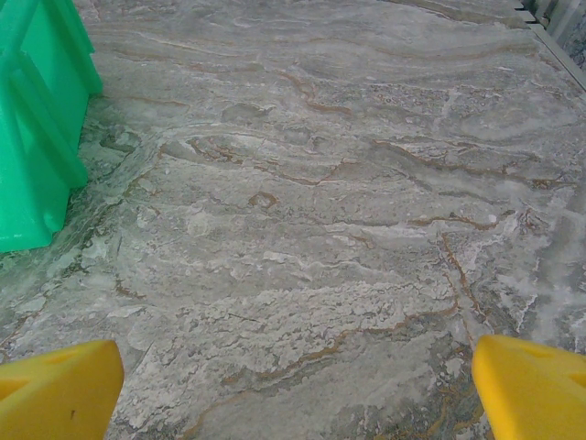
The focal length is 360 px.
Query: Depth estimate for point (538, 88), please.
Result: 0.261 meters
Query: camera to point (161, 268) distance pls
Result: 0.171 meters
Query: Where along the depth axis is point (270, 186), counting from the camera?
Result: 0.202 meters
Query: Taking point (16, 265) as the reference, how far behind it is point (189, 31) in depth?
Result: 0.136 meters
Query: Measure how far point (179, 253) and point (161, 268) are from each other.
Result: 0.011 meters
